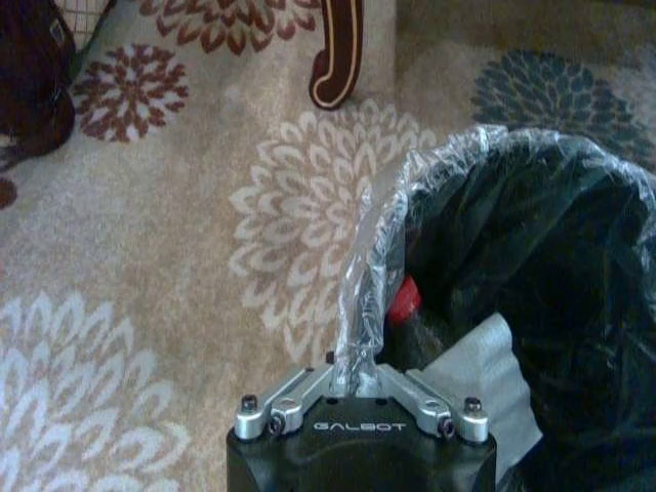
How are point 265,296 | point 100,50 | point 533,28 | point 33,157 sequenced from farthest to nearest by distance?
1. point 533,28
2. point 100,50
3. point 33,157
4. point 265,296

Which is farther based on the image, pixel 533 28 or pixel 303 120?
pixel 533 28

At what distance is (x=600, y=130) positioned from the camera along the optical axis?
69.5 cm

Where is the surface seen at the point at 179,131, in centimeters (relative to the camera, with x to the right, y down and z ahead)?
(-28.6, -16.4, 62.4)

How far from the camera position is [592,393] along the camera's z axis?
0.236 meters

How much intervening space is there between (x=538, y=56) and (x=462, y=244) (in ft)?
2.445

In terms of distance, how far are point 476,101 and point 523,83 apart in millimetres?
131

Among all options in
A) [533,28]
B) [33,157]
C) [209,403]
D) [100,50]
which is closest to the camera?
[209,403]

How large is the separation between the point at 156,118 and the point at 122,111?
67 mm

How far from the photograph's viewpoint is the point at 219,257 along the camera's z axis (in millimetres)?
530

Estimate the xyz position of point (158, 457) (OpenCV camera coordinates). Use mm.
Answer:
(-221, 200, 419)

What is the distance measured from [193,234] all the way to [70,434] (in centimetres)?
25.5

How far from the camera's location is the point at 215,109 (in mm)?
652

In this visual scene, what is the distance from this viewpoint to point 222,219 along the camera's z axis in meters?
0.557

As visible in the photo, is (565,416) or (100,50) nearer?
(565,416)

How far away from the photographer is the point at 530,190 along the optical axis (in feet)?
0.690

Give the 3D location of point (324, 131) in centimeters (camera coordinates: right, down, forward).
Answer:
(-1.5, -17.0, 64.7)

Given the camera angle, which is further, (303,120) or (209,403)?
(303,120)

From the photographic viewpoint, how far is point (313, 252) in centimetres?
54.5

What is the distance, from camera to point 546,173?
0.660 feet

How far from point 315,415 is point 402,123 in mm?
603

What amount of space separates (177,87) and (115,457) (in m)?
0.510

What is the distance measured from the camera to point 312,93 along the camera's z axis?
65.5 centimetres
